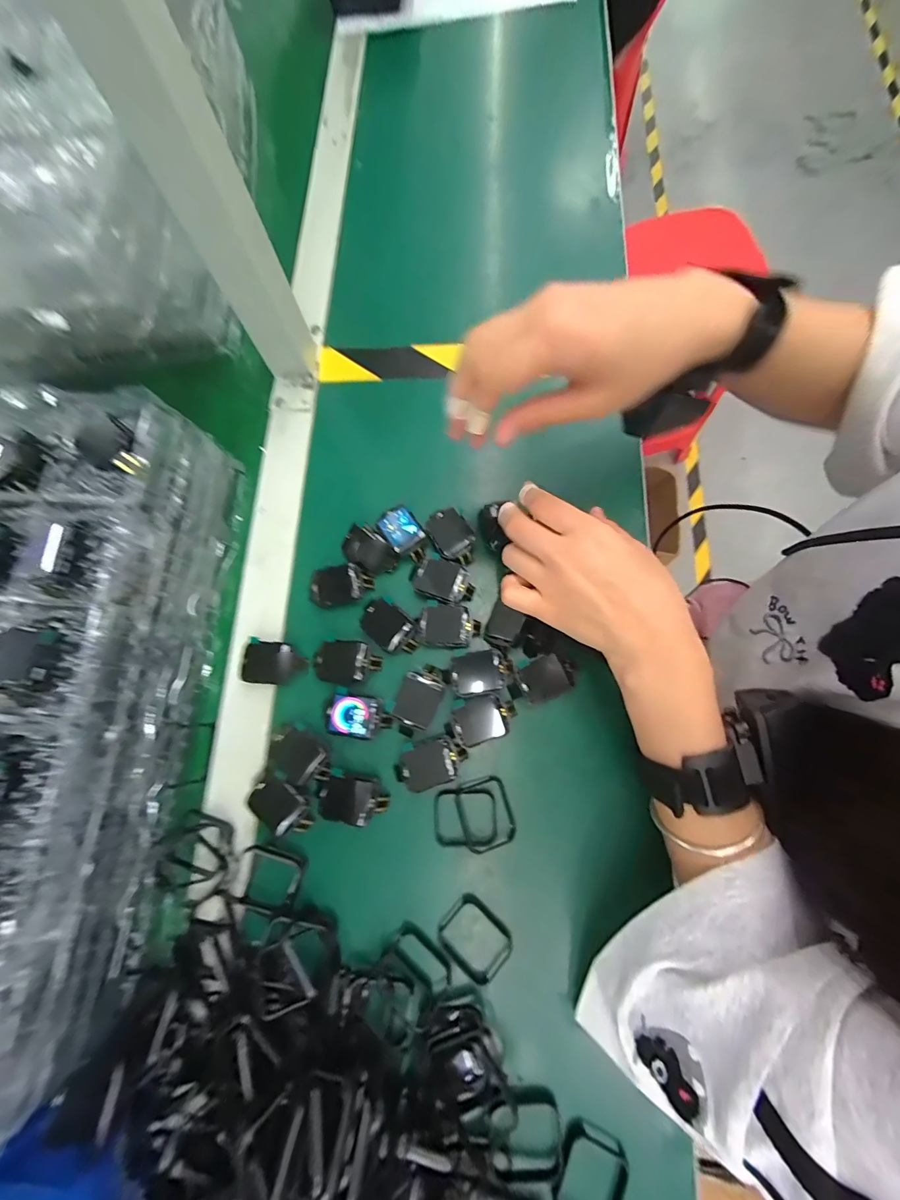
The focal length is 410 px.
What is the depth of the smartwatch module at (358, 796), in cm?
29.4
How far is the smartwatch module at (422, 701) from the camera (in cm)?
31.1
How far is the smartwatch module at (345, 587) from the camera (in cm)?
33.5
